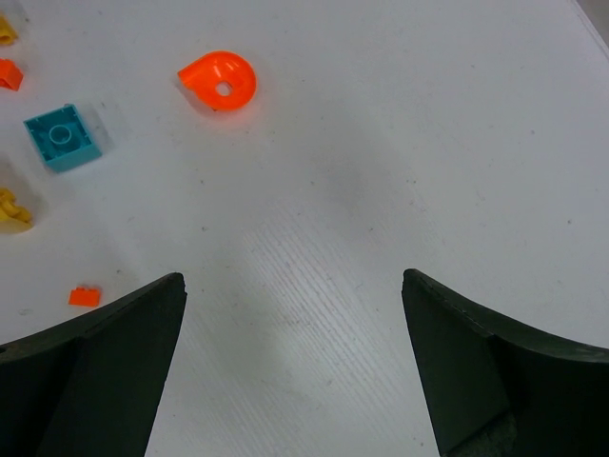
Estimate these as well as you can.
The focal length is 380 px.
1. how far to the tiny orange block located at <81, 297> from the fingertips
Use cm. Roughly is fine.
17 cm
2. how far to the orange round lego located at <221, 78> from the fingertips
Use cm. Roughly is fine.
19 cm
